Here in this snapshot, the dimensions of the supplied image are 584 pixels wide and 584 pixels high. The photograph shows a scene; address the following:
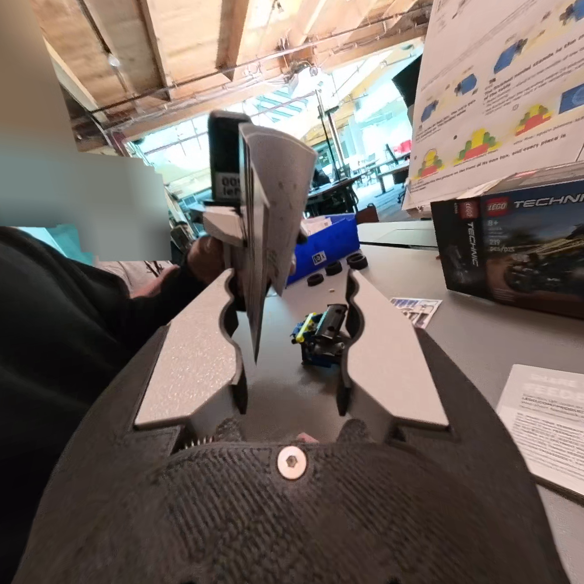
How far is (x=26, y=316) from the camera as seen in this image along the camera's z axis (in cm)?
24.6

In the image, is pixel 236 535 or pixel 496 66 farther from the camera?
pixel 496 66

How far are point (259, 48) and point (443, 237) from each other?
242.79 inches

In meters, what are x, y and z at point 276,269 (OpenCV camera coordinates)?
(-0.010, -0.014, 0.149)

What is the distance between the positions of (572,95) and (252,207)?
1.356ft

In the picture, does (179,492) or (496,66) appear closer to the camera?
(179,492)

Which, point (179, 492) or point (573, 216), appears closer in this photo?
point (179, 492)

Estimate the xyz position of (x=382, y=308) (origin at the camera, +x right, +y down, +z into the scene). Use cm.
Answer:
(3.7, 0.7, 9.9)

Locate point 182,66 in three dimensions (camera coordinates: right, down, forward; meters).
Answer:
(-1.851, -3.822, 4.158)

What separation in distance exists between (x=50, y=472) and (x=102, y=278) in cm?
28.0

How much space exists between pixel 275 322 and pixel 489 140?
46.3cm

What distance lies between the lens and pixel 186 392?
67 millimetres

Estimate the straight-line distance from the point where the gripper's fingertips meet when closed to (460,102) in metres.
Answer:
0.48

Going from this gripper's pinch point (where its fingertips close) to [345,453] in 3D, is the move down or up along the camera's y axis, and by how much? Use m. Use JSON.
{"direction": "down", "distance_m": 0.048}

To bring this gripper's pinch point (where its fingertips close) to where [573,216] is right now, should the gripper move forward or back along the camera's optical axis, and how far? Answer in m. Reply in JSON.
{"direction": "forward", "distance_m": 0.065}

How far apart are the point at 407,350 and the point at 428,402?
1.9 centimetres

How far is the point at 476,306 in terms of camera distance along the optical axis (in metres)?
0.33

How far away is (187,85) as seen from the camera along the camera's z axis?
4438mm

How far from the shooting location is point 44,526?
4.4cm

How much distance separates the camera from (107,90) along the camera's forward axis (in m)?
3.84

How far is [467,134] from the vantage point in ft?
1.29

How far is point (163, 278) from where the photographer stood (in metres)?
0.39

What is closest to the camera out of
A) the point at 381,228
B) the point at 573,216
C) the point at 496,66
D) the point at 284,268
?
the point at 284,268

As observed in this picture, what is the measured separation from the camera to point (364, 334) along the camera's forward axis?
0.284 feet

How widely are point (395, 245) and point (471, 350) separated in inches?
17.39

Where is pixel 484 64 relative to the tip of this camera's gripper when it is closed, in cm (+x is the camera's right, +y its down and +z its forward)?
(29.0, -32.9, 21.7)

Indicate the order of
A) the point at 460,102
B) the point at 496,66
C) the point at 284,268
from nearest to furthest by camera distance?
the point at 284,268 → the point at 496,66 → the point at 460,102
